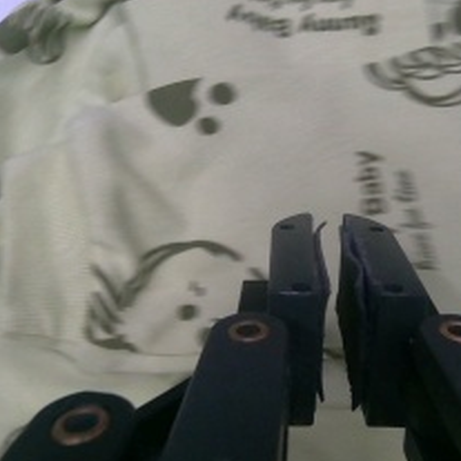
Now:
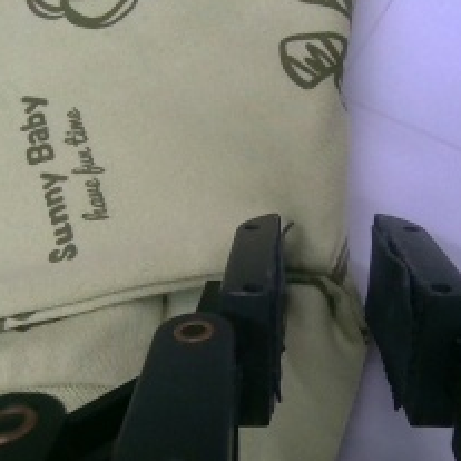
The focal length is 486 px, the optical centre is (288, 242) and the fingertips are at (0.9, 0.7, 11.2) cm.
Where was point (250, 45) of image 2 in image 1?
out of view
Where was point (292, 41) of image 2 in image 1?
out of view
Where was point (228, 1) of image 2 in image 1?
out of view
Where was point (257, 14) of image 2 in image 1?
out of view
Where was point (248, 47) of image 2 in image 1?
out of view
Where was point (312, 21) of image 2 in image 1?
out of view
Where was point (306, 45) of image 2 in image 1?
out of view
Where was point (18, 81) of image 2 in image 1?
[359, 136]
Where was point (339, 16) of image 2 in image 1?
out of view
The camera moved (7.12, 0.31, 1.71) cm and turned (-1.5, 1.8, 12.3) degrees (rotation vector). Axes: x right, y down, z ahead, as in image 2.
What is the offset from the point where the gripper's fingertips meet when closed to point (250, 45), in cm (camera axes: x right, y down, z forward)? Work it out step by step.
Same point in image 1: out of view, so can't triangulate
Depth ≈ 10.4 cm
Right of the camera = (x - centre x) · depth / focal length = (250 - 288) · 10.4 / 486 = -0.8 cm
Down from the camera = (y - centre y) · depth / focal length = (45 - 242) · 10.4 / 486 = -4.2 cm
Offset = (right, down, depth) - fingertips = (-0.8, -4.2, 10.4) - (0.9, 0.7, 11.2) = (-1.7, -4.9, -0.8) cm
If I closed now, would that point be between the fingertips? no
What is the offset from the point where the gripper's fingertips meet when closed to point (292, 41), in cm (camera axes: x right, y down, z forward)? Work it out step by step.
Same point in image 1: out of view, so can't triangulate
Depth ≈ 10.3 cm
Right of the camera = (x - centre x) · depth / focal length = (292 - 288) · 10.3 / 486 = 0.1 cm
Down from the camera = (y - centre y) · depth / focal length = (41 - 242) · 10.3 / 486 = -4.3 cm
Offset = (right, down, depth) - fingertips = (0.1, -4.3, 10.3) - (0.9, 0.7, 11.2) = (-0.8, -5.0, -0.9) cm
If I closed now, would that point be between the fingertips? no
